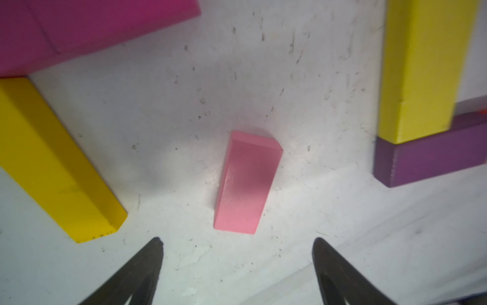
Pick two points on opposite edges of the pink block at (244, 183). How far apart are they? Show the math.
True span ≈ 2.9 cm
Edges: (221, 179), (269, 189)
Span in the image = sqrt((269 - 221)^2 + (189 - 179)^2) = 49 px
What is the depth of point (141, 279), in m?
0.074
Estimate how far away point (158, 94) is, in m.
0.090
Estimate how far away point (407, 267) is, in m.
0.163
